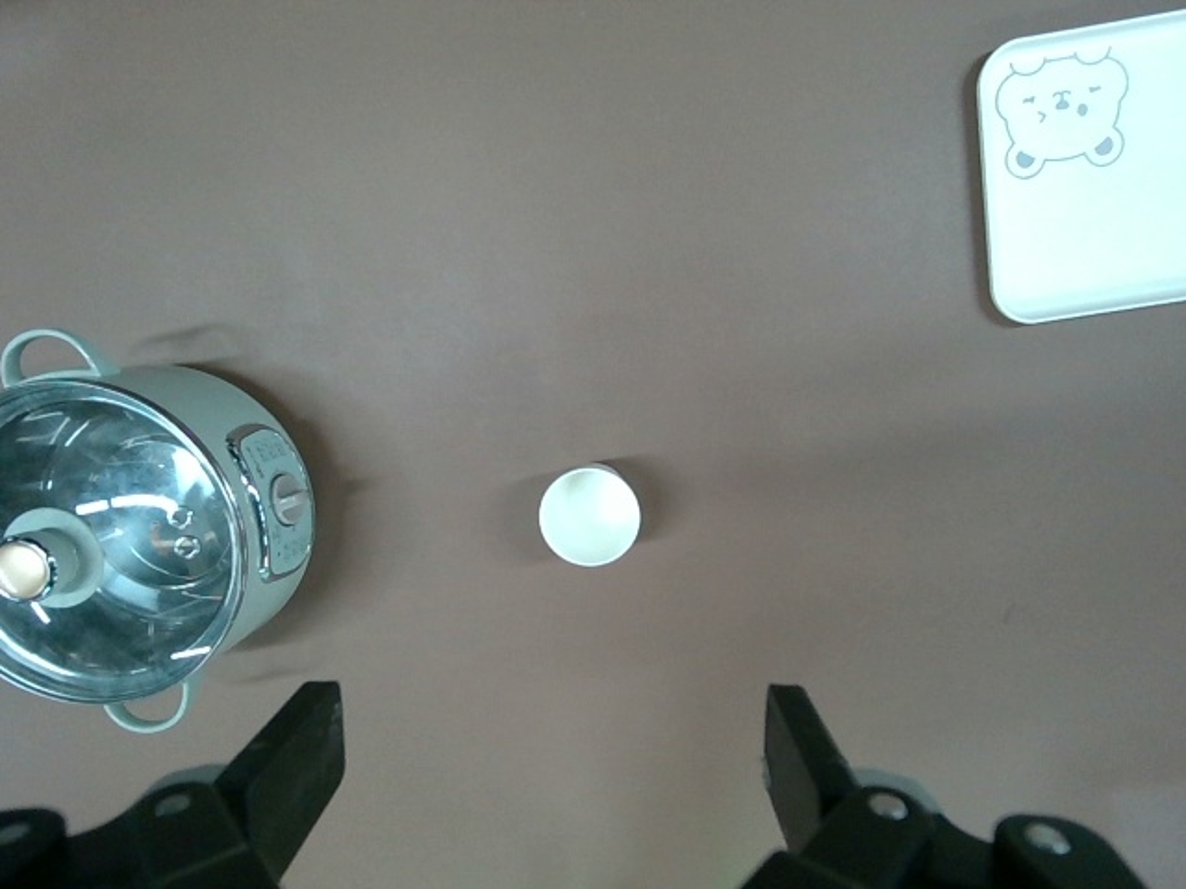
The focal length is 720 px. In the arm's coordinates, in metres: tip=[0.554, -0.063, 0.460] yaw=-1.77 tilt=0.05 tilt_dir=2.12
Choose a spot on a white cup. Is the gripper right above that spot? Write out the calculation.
White cup: at (590, 517)
Spot straight below the gripper: (603, 470)
Gap right in the picture ≈ -0.011 m
Gap up in the picture ≈ -0.036 m
Picture right, in the arm's axes = (cos(yaw), sin(yaw)) = (cos(-1.77), sin(-1.77)) = (-0.198, -0.980)
Picture up, in the arm's axes = (-sin(yaw), cos(yaw)) = (0.980, -0.198)
Move = gap right * picture right + gap up * picture up = -0.011 * (-0.198, -0.980) + (-0.036) * (0.980, -0.198) = (-0.033, 0.018) m
Target = tip + move = (0.554, -0.063) + (-0.033, 0.018) = (0.521, -0.045) m
Distance to move = sqrt((-0.033)^2 + 0.018^2) = 0.038 m
Lined up (within 0.02 m)? 0.038 >= 0.02, so no
